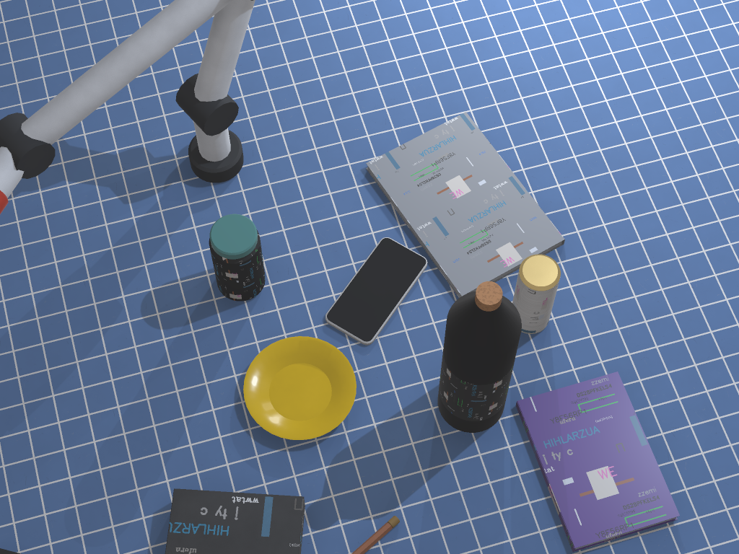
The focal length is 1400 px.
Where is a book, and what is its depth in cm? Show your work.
Position in the image: (596, 461)
Edge pixels: (568, 386), (626, 534)
Span in the image = √((626 − 568)² + (534 − 386)²) = 159 px
True span ≈ 20.8 cm
Distance = focal length × true span / span in the image = 1400 × 20.8 / 159 = 183.1 cm
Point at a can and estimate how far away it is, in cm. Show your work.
Position in the image: (536, 291)
Edge pixels: (515, 289), (554, 298)
Span in the image = √((554 − 515)² + (298 − 289)²) = 40 px
True span ≈ 5.1 cm
Distance = focal length × true span / span in the image = 1400 × 5.1 / 40 = 178.5 cm
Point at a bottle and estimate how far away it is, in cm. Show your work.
Position in the image: (478, 358)
Edge pixels: (443, 351), (514, 361)
Span in the image = √((514 − 443)² + (361 − 351)²) = 72 px
True span ≈ 8.4 cm
Distance = focal length × true span / span in the image = 1400 × 8.4 / 72 = 163.3 cm
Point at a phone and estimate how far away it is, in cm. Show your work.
Position in the image: (376, 291)
Edge pixels: (354, 275), (398, 306)
Span in the image = √((398 − 354)² + (306 − 275)²) = 54 px
True span ≈ 7.6 cm
Distance = focal length × true span / span in the image = 1400 × 7.6 / 54 = 197.0 cm
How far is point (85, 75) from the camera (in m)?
1.77
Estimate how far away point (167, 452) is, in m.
1.81
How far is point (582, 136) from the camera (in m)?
2.04
